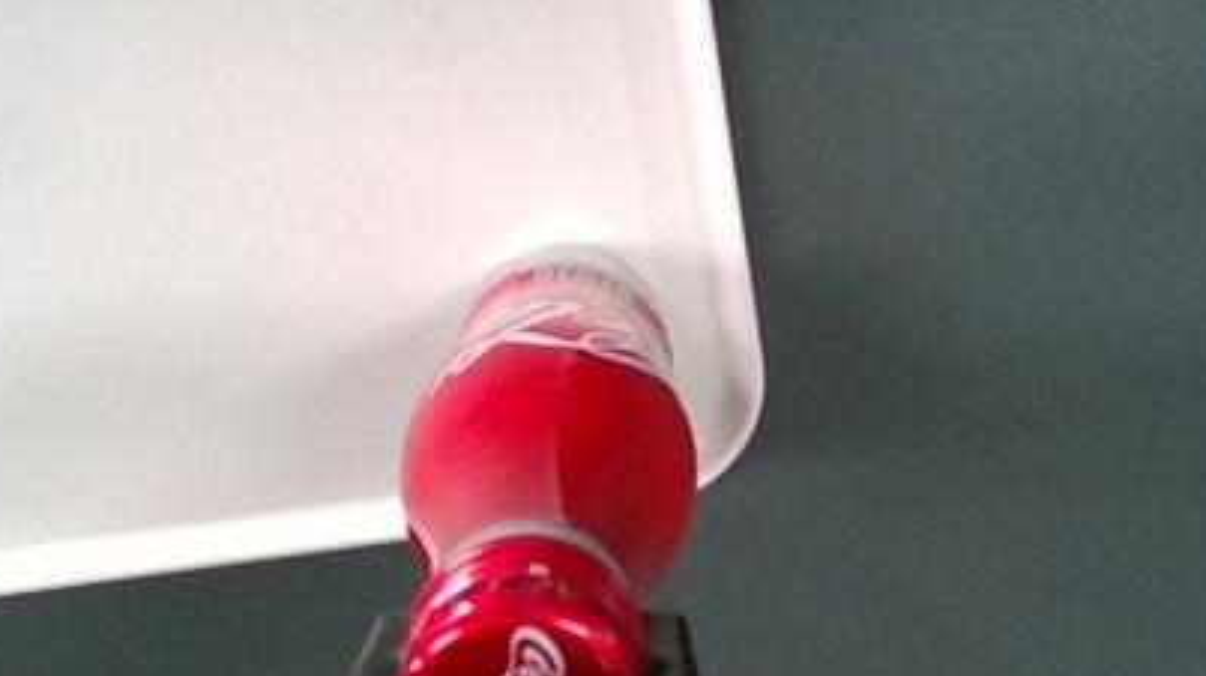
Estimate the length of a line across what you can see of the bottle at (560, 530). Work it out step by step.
Real size ≈ 4.2 cm
Edge pixels: (410, 528), (682, 532)
Size in the image = √((682 - 410)² + (532 - 528)²) = 272 px
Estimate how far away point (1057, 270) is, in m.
0.298
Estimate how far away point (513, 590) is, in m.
0.127
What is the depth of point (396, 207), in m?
0.303
